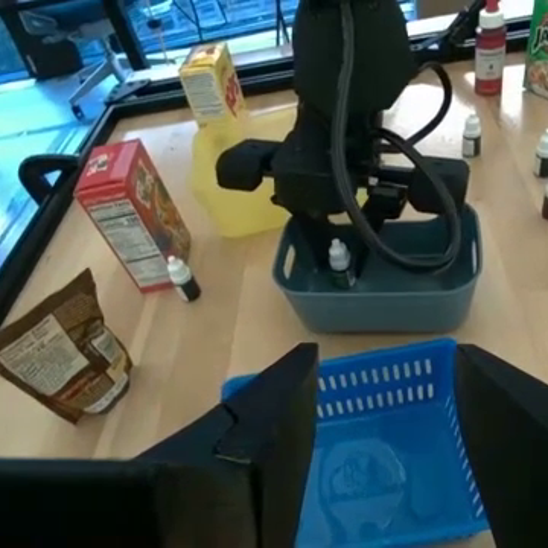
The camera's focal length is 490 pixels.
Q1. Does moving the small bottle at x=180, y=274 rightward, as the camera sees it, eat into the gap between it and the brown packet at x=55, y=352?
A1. no

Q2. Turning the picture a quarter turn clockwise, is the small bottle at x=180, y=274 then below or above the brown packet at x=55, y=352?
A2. below

